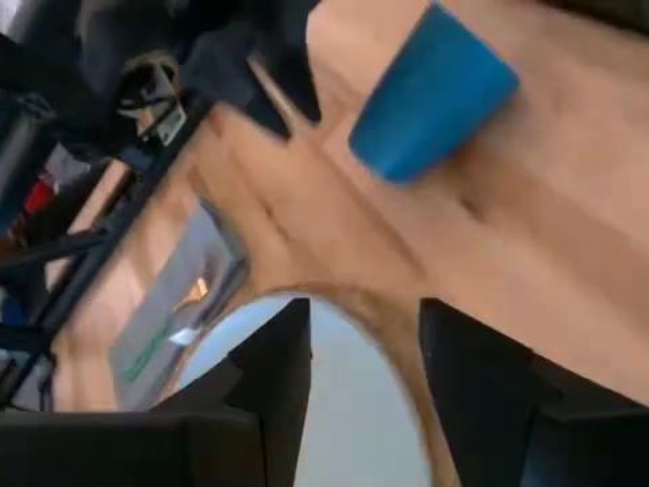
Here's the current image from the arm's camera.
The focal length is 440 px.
* **depth to the spot at pixel <16, 75>:** 449 millimeters
* **Euclidean the spot at pixel <341, 236>–the spot at pixel <16, 75>:** 380 millimeters
* **depth reading for the spot at pixel <373, 200>:** 353 millimeters
* **the spot at pixel <348, 79> depth (from camera):** 419 millimeters
